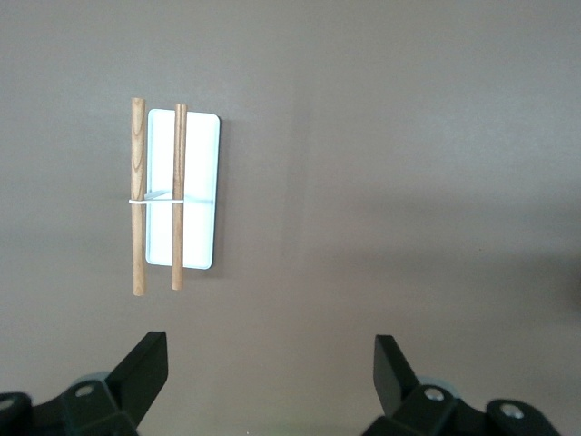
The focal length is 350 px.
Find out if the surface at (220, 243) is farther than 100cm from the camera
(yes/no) No
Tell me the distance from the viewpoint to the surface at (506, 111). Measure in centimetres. That's 51.8cm.
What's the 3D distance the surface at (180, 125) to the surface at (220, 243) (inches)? About 8.0in apart.
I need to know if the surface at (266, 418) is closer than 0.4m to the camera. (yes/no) No
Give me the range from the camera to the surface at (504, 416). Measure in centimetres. 9.4cm, roughly.
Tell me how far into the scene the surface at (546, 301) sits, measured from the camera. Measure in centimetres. It's about 56.9cm away.
